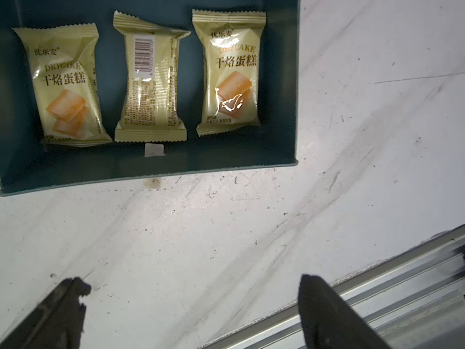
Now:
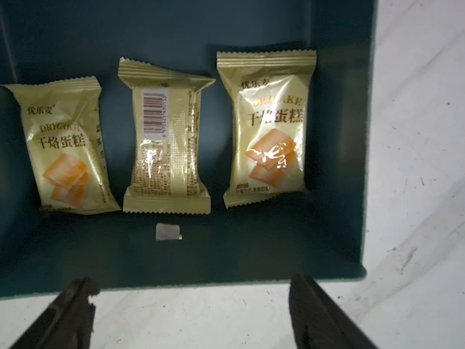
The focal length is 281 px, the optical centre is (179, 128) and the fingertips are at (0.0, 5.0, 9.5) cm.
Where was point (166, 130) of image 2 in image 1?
[152, 69]
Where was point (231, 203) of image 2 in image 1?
[203, 132]
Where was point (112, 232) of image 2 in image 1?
[104, 160]
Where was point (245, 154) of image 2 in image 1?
[213, 91]
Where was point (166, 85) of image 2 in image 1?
[153, 33]
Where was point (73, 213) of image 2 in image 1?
[70, 146]
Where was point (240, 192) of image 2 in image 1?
[210, 122]
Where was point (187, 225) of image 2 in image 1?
[168, 148]
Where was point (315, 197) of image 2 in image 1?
[265, 130]
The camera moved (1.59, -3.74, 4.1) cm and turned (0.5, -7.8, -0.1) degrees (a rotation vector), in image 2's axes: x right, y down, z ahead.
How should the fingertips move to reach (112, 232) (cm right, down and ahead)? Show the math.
In image 1: (104, 160)
Lens distortion: small
Without the rotation = (104, 160) rotated by (-0.5, 7.8, 0.1) degrees = (144, 162)
Parallax in y = 162 − 232 = -70 px
Pixels from centre = 162 − 128 = 34 px
Depth = (focal length × move down − pixels from centre × move ahead) / parallax = (281 × (-3.74) − 34 × 4.1) / (-70) = (-1050.94 − 139.4) / (-70) = -1190.34 / (-70) = 17.0 cm
Right of the camera ≈ -4.1 cm
Down from the camera ≈ 5.9 cm
From the fingertips = (right, down, depth) − fingertips = (-4.1, 5.9, 17.0) − (0.0, 5.0, 9.5) = (-4.1, 0.9, 7.5) cm
Is that point where the fingertips would close? no
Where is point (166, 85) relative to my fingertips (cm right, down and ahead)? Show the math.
In image 1: (153, 33)
Lens distortion: small, but non-square pixels can throw off triangulation
Estimated depth ≈ 15.6 cm
Right of the camera = (x − centre x) × depth / focal length = (166 − 179) × 15.6 / 281 = -0.7 cm
Down from the camera = (y − centre y) × depth / focal length = (85 − 128) × 15.6 / 281 = -2.4 cm
From the fingertips = (right, down, depth) − fingertips = (-0.7, -2.4, 15.6) − (0.0, 5.0, 9.5) = (-0.7, -7.4, 6.1) cm
Is that point where the fingertips would close? no
